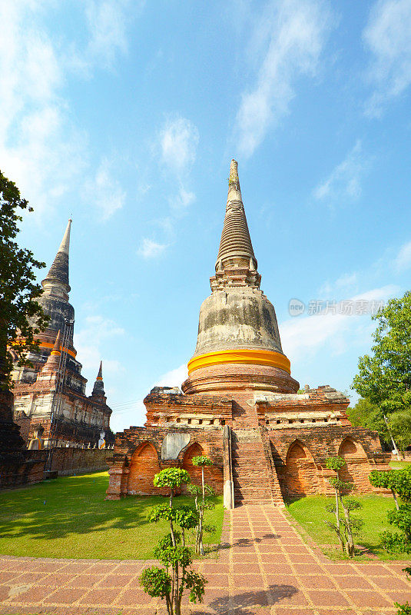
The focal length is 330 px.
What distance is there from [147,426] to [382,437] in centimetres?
2559

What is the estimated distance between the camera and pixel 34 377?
31.2m

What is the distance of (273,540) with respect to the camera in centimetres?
712

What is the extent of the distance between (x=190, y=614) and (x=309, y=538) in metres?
3.86

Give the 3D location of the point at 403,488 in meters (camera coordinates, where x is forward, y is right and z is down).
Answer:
(5.13, 3.05, 2.78)

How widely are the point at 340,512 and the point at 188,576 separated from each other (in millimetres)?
6636

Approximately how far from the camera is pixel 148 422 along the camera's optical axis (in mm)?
13133

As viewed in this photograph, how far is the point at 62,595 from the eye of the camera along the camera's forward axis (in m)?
4.87

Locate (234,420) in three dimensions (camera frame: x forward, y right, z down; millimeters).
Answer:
(14180, 1240, 4782)

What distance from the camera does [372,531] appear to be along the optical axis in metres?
7.46

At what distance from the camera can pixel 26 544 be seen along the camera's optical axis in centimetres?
703

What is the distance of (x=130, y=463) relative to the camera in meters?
11.8

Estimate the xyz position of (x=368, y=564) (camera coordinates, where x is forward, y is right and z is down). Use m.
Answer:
(5.85, 2.85, 4.50)

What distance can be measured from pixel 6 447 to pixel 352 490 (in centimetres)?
1533

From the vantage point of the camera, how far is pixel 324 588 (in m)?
5.01

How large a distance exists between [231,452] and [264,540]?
4.77 metres

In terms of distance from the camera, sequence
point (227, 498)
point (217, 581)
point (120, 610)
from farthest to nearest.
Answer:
point (227, 498) > point (217, 581) > point (120, 610)

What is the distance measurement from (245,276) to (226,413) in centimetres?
1124

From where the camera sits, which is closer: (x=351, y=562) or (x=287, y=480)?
(x=351, y=562)

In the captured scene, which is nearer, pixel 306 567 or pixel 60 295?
pixel 306 567

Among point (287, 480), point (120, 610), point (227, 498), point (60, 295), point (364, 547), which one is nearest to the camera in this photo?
point (120, 610)

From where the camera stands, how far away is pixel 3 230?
1050cm

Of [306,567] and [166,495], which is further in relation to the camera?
[166,495]
